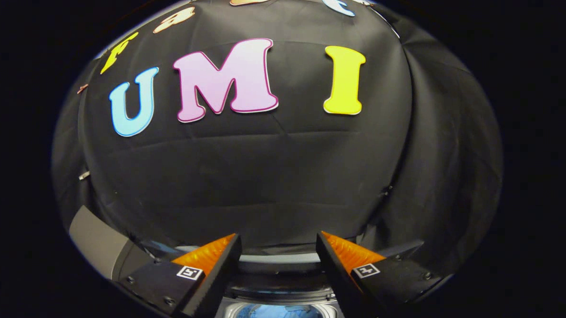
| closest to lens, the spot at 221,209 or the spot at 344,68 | spot at 344,68 |
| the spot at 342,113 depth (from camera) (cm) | 49.7 |
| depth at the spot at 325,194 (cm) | 62.8 |
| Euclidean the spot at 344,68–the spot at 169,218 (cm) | 116.0 |
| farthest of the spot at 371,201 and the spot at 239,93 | spot at 371,201 |
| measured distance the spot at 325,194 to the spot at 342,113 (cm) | 38.5 |
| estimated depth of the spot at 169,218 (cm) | 62.2 |
